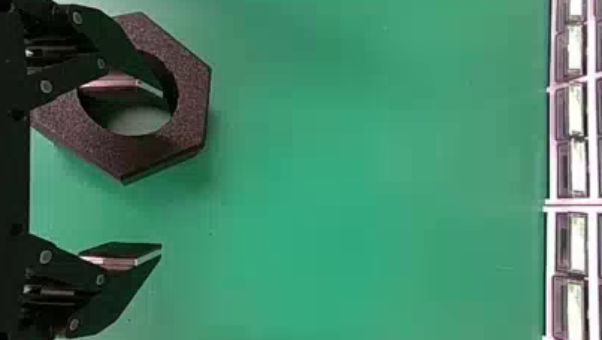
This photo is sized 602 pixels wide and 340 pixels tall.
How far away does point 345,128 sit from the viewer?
300mm

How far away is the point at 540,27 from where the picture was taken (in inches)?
17.95

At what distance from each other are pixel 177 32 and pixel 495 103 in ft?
1.206

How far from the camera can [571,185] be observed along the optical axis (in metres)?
0.396

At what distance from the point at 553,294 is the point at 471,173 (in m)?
0.186

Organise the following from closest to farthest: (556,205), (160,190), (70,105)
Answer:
1. (70,105)
2. (160,190)
3. (556,205)

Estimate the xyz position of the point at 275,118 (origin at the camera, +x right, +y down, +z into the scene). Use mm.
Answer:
(-21, -43, 272)

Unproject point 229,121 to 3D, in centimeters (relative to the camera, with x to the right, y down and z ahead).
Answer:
(-5.7, -3.8, 25.5)

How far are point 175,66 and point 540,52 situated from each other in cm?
49.4

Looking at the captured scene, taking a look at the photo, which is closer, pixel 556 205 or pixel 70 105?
pixel 70 105

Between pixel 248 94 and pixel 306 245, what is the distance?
0.134 meters

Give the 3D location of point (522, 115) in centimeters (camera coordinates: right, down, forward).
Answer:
(28.8, -7.1, 41.8)

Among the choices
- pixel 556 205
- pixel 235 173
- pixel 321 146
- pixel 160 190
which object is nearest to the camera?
pixel 160 190

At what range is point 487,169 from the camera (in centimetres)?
37.9

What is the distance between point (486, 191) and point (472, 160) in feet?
0.135

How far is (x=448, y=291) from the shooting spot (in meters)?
0.334

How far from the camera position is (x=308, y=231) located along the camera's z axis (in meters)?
0.274

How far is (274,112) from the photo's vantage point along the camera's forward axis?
272 millimetres

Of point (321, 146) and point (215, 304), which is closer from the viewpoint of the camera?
point (215, 304)

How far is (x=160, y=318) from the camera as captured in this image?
0.720 ft

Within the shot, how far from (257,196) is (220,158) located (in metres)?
0.041

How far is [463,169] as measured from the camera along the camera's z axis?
36.2 centimetres

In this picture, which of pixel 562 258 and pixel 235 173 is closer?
pixel 235 173
